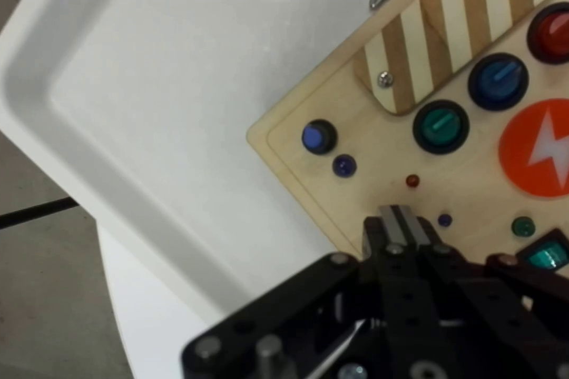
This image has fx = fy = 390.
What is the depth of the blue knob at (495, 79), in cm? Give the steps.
True size ≈ 2.1 cm
Endpoints: (478, 62), (518, 102)
Size in pixels = √((518 - 478)² + (102 - 62)²) = 57 px
Depth = focal length × true size / size in pixels = 390 × 2.1 / 57 = 14.4 cm
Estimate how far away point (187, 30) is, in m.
0.20
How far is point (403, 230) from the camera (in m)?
0.14
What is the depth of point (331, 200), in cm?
17.0
